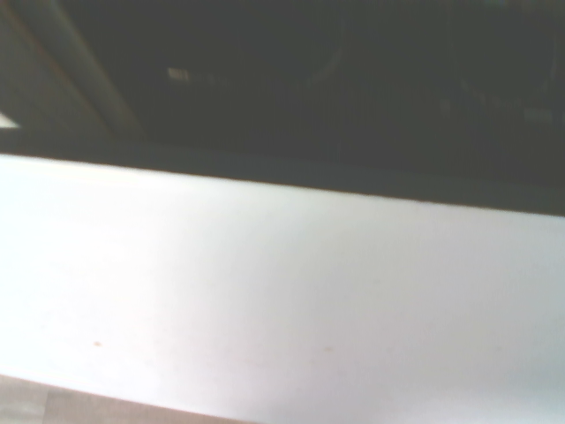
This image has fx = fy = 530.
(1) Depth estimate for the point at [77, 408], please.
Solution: The point at [77, 408] sits about 842 mm away.
